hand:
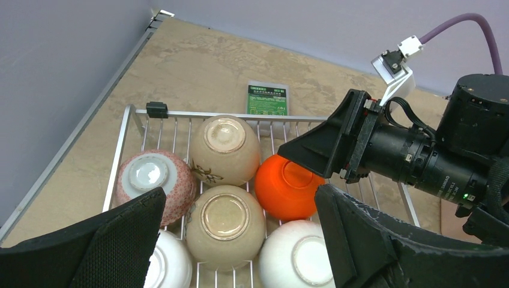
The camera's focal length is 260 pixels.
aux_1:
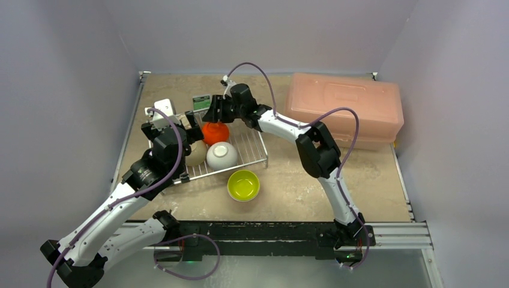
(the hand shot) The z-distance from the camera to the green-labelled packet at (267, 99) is 490 millimeters.
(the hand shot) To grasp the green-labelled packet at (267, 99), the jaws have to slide right.
